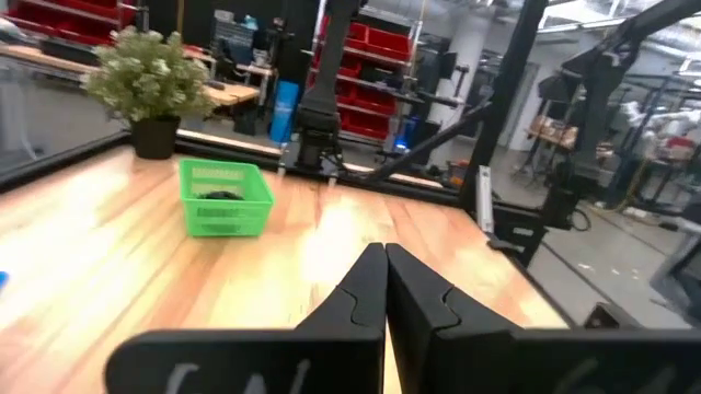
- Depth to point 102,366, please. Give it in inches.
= 10.1
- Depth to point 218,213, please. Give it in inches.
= 17.3
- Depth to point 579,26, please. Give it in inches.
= 171.9
